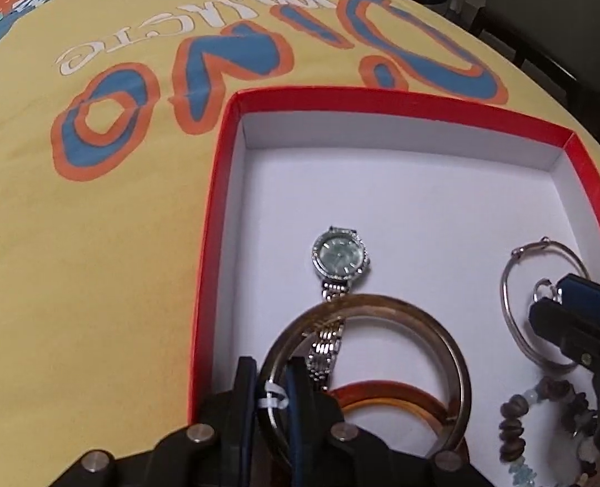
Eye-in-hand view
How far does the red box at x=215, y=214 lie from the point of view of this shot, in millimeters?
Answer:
Around 117 millimeters.
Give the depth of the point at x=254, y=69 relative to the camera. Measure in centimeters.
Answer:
Around 20.4 centimeters.
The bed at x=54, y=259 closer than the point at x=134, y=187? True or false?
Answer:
True.
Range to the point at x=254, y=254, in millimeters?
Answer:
Around 142 millimeters.
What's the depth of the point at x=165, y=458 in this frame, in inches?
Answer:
Around 2.4 inches.
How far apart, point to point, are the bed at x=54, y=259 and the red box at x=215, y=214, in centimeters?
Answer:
Around 9.3 centimeters.
